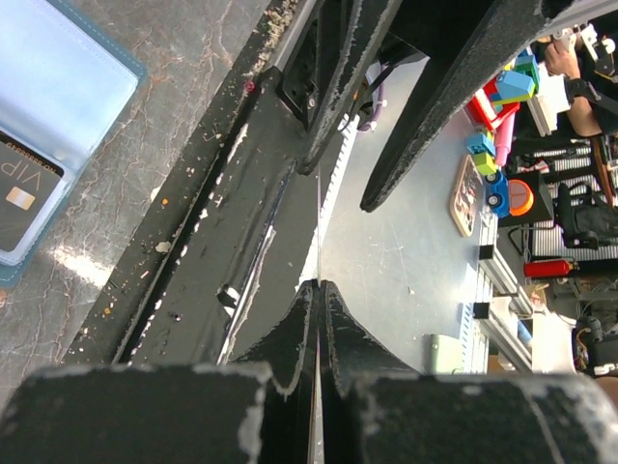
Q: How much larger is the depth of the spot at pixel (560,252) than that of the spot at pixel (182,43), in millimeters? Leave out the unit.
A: 3485
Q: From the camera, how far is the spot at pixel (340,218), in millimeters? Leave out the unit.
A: 440
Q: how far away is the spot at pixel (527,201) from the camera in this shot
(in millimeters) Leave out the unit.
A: 771
